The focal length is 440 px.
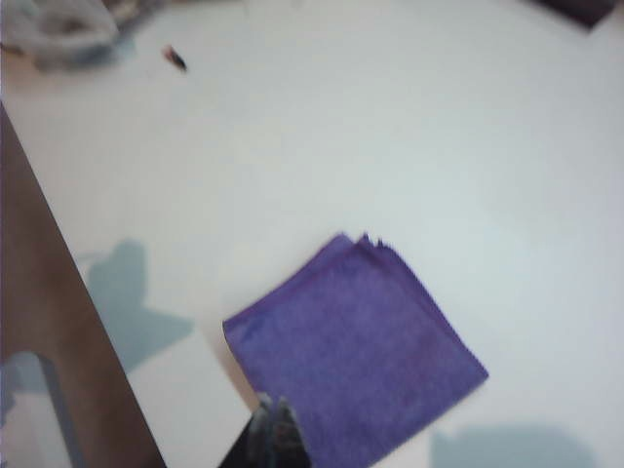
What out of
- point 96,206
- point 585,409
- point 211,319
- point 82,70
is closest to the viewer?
point 585,409

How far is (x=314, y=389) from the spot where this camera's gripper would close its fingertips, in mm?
258

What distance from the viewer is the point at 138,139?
0.540 m

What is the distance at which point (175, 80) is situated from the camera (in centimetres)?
57.3

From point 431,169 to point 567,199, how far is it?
0.119 metres

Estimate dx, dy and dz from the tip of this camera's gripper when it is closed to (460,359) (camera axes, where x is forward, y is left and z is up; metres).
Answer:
(0.228, -0.113, -0.055)

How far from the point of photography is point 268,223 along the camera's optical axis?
0.444 m

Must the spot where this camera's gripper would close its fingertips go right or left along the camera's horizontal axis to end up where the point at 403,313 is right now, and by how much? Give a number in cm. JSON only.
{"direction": "right", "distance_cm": 7.8}

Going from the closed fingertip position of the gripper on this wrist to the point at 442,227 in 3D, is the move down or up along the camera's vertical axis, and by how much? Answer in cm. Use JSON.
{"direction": "up", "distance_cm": 4.2}

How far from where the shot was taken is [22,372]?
1.434ft

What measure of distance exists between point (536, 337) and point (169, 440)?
1.002ft

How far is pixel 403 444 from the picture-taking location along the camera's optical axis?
32.7cm

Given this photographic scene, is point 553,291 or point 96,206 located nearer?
point 553,291

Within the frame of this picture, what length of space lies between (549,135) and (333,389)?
0.301m

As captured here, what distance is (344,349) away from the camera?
356mm

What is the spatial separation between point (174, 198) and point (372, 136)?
225 mm

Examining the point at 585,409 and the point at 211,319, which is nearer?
the point at 585,409

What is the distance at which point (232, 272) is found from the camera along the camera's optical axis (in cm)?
42.8

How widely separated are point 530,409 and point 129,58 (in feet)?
2.054

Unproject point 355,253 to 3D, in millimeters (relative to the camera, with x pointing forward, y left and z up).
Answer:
(384, -33, -18)

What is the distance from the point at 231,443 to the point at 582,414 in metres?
0.262

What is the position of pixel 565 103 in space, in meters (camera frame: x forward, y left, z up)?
(0.424, -0.235, 0.123)

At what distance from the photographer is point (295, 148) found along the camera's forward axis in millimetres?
478

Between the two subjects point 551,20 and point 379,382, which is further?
point 551,20

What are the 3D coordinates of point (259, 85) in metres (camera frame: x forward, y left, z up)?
(0.534, 0.069, 0.177)

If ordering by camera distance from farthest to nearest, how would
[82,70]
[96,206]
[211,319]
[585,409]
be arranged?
[82,70]
[96,206]
[211,319]
[585,409]

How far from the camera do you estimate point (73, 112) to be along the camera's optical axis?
1.945 ft
